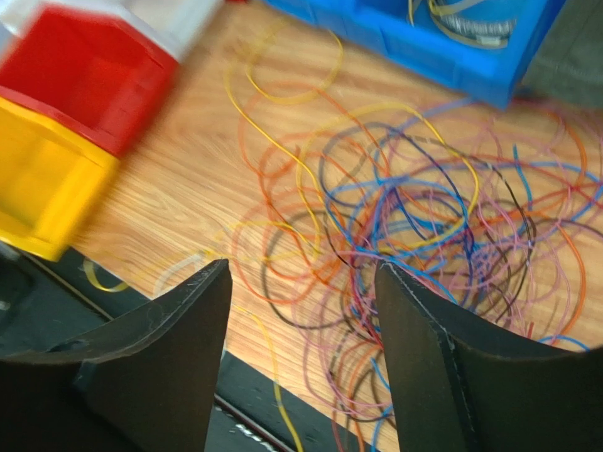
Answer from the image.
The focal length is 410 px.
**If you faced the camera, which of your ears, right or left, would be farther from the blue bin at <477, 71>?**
right

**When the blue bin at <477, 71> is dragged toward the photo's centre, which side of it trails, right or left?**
right

